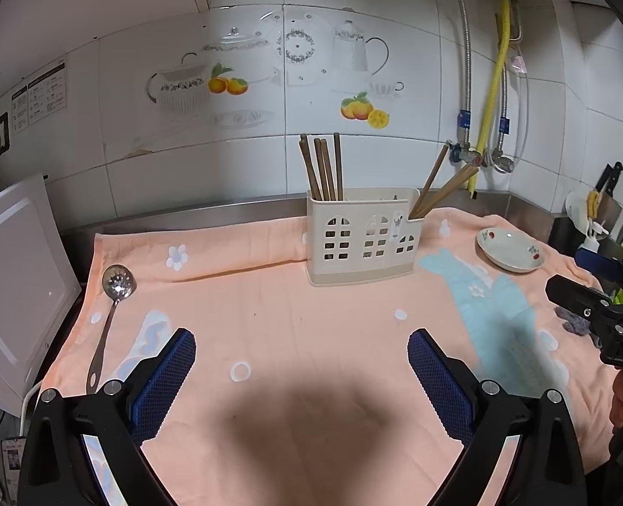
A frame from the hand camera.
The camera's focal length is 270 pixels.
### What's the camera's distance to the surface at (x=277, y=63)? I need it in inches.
13.9 in, roughly.

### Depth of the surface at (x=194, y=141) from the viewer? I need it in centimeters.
Close to 38.1 cm.

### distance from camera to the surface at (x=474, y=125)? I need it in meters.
0.489 m.

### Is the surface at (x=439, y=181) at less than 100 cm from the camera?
Yes

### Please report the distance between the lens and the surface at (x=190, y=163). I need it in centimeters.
Approximately 39.8 cm.

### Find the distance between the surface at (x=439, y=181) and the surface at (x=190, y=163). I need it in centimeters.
roughly 51.6 cm

